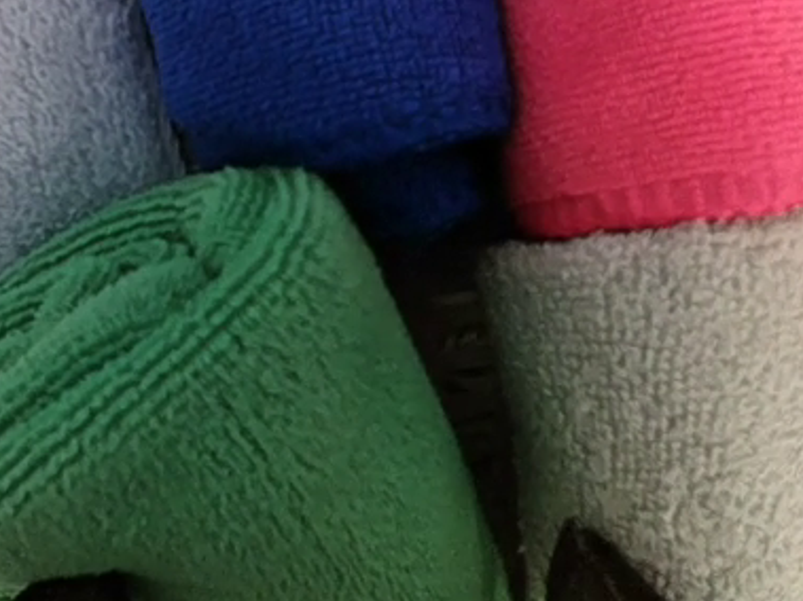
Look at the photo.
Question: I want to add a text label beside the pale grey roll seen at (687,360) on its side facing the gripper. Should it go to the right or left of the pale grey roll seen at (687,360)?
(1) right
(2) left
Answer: (2)

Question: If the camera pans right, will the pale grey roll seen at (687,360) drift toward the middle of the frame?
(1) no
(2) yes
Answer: (2)

